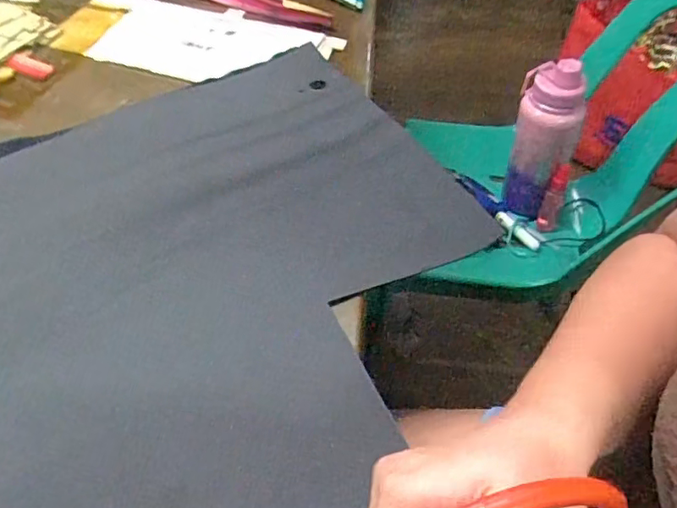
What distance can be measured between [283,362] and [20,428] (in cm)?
17.3

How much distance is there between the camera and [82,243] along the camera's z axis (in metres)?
0.440

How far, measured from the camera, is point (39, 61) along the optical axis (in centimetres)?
63.1

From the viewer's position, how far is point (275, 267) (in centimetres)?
44.2

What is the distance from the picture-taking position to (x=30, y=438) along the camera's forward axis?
0.350 meters

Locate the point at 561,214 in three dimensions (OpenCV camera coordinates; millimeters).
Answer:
(360, -64, 913)

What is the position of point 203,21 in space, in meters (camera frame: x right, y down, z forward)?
(-0.171, -0.294, 0.701)

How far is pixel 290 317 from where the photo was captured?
16.27 inches

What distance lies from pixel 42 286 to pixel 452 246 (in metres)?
0.322

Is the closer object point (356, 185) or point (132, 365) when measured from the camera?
point (132, 365)

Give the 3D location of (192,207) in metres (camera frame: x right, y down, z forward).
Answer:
(-0.124, -0.039, 0.473)

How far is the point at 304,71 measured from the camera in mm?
595

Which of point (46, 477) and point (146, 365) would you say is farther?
point (146, 365)

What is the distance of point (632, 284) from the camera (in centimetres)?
33.5

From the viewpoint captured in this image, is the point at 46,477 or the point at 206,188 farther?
the point at 206,188

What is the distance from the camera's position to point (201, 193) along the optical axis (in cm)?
48.3

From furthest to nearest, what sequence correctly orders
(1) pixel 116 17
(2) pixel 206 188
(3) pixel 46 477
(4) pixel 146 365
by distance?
(1) pixel 116 17 → (2) pixel 206 188 → (4) pixel 146 365 → (3) pixel 46 477

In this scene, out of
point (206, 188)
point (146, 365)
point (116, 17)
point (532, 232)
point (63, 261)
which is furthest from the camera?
point (532, 232)

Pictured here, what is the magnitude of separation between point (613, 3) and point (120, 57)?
1332 mm

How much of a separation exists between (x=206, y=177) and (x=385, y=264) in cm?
17.9

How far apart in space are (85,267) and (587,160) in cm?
138.3

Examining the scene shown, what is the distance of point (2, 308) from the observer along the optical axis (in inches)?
16.22

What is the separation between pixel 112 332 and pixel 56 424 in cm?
7.1
